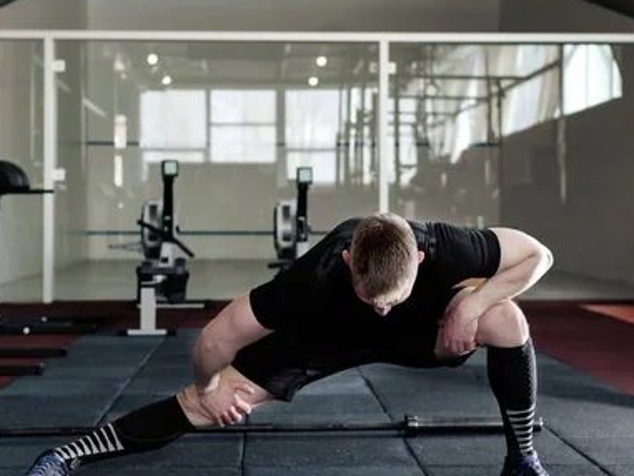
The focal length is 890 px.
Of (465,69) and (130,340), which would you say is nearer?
(130,340)

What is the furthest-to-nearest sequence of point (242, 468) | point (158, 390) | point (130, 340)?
point (130, 340)
point (158, 390)
point (242, 468)

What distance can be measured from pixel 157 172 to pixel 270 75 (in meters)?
1.36

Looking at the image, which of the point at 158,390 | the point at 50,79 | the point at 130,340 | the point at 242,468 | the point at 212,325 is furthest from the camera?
the point at 50,79

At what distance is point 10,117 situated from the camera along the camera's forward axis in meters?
7.90

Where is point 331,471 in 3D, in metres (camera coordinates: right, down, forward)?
(0.04, 0.67, 2.57)

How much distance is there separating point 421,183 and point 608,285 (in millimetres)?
1919

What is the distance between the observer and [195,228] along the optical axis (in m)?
8.05

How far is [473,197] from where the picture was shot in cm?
826

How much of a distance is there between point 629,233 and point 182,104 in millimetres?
4205

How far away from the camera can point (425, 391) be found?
12.5 feet

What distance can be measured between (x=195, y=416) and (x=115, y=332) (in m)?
3.56

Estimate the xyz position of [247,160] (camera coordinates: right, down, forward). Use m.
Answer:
(-0.64, -0.71, 8.13)

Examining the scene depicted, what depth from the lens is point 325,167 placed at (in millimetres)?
8134

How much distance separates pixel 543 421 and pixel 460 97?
5.45 m

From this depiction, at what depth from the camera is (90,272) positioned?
785 centimetres

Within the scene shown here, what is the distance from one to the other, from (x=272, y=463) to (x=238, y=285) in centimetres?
540

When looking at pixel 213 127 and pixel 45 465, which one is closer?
pixel 45 465

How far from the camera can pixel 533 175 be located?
8.40 m

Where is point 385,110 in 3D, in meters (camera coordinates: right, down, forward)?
(0.60, -1.12, 7.92)

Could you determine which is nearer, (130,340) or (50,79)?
(130,340)

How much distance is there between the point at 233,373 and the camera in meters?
2.23

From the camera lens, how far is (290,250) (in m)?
7.00
